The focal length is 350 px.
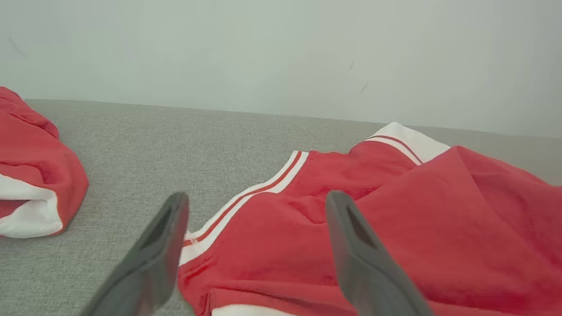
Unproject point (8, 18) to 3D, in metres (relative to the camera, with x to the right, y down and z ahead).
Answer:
(-0.417, -0.216, 0.497)

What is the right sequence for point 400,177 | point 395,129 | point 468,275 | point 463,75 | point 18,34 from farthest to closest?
point 463,75, point 18,34, point 395,129, point 400,177, point 468,275

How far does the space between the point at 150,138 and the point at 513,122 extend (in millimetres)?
697

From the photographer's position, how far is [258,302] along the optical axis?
166mm

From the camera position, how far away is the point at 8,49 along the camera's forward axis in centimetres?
51.5

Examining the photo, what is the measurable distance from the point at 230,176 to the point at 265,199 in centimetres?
7.3

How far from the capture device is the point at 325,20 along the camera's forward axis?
1.879ft

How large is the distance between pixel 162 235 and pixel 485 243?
0.726ft

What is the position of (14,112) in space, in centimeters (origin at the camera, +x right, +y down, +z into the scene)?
(-23.8, -4.2, 28.6)

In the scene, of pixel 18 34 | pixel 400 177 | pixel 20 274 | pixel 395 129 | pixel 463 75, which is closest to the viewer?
pixel 20 274

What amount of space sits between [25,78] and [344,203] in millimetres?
637

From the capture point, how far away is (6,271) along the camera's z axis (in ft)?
0.578

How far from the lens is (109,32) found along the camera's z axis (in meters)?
0.529

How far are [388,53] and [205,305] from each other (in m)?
0.553

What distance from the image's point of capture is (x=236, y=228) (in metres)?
0.206

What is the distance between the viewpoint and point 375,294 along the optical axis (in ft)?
0.235

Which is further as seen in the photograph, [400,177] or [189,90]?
[189,90]

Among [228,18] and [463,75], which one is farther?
[463,75]

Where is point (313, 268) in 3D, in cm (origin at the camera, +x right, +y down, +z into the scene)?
(1.8, 6.2, 18.6)

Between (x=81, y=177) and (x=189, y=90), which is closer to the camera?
(x=81, y=177)

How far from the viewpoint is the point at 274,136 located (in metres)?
0.373

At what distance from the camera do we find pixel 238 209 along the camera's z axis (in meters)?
0.218

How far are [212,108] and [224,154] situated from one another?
1.002 ft
